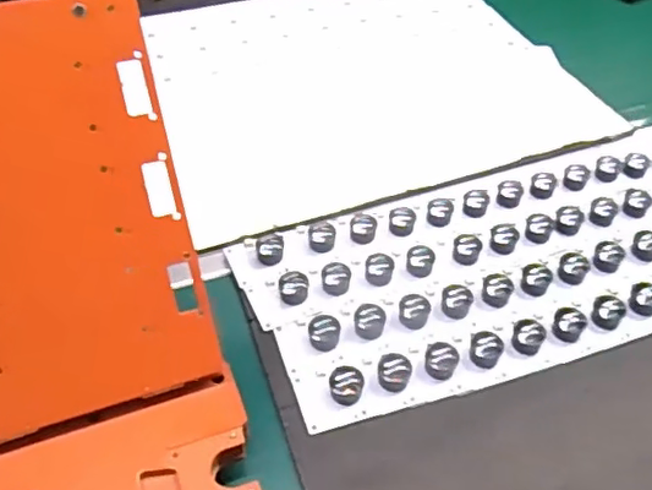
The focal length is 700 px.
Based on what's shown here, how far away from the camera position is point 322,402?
0.464 metres

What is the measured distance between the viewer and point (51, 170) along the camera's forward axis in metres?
0.392

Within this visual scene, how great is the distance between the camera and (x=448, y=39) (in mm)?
781

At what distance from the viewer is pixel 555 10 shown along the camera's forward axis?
137.3 cm

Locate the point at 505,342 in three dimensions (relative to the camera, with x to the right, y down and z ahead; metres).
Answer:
(0.124, 0.067, 0.493)

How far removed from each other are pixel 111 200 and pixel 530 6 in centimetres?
118.3

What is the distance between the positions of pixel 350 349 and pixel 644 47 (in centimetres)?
119.9

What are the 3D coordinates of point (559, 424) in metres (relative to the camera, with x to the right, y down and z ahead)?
(0.153, 0.117, 0.469)

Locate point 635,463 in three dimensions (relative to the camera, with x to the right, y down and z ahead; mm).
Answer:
(194, 137, 453)

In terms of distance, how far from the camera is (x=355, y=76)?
740mm

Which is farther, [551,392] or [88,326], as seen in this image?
[551,392]

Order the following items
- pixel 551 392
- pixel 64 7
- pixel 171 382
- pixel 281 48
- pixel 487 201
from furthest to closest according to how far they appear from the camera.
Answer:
pixel 281 48, pixel 487 201, pixel 551 392, pixel 171 382, pixel 64 7

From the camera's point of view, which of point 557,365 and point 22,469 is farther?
point 557,365

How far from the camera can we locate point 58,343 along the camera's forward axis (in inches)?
15.76

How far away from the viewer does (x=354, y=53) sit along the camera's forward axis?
0.765 m

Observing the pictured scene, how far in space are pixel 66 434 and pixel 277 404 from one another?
0.426ft

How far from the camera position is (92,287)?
0.405 meters

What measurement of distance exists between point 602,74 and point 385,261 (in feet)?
3.649

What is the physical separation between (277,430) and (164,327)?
100 mm

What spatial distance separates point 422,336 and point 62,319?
0.240 metres

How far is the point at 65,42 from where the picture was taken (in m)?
0.383

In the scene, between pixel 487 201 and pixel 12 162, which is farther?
pixel 487 201

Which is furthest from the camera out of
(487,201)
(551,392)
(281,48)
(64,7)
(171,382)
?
(281,48)
